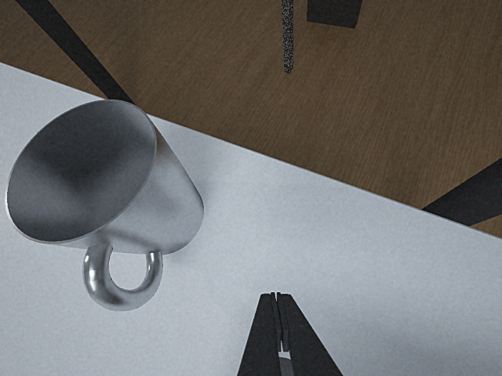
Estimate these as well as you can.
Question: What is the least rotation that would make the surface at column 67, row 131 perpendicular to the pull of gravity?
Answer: 87 deg.

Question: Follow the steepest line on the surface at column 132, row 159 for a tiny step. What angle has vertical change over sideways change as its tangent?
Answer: 84 deg.

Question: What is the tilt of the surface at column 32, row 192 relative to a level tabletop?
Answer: 87 deg.

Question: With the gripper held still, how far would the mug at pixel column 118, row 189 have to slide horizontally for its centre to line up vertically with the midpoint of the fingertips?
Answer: 105 mm.

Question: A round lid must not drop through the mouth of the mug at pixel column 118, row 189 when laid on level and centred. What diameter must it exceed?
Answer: 74 mm.

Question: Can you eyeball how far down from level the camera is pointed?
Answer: 65 deg.

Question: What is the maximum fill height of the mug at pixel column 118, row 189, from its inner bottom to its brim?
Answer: 82 mm.

